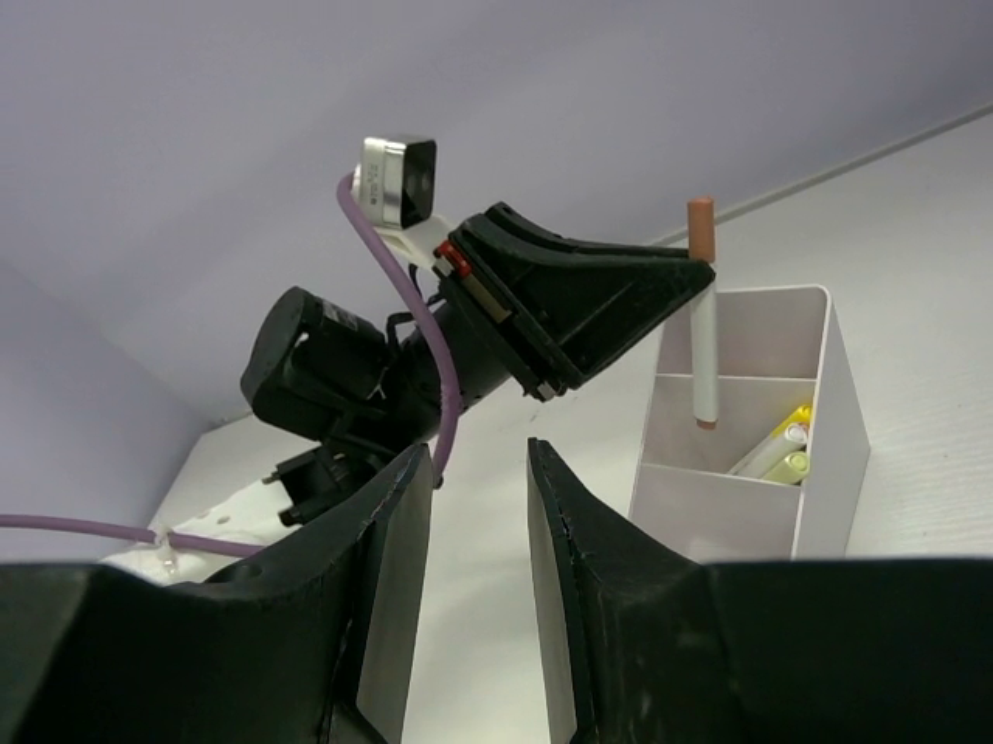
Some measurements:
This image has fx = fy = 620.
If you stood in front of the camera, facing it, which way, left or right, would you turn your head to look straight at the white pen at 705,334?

left

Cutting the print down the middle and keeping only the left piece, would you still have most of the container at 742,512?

no

